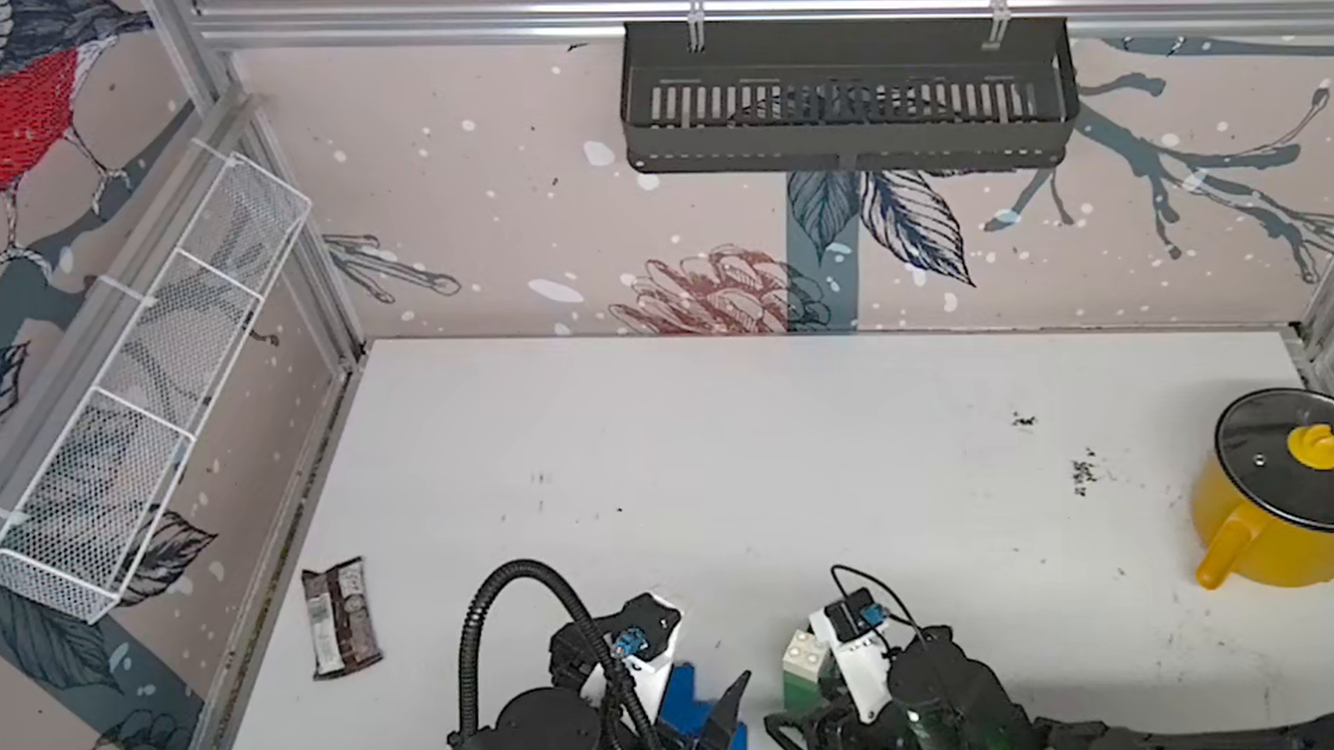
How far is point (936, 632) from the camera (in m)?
0.710
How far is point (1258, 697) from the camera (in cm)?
94.2
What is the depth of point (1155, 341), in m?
1.227
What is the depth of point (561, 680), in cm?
67.9
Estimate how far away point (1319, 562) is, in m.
1.008
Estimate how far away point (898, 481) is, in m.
1.102
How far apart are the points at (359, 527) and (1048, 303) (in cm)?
83.0
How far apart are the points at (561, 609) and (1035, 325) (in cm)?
83.9
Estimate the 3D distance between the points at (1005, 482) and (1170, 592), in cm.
19.8
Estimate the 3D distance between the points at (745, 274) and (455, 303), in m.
0.353
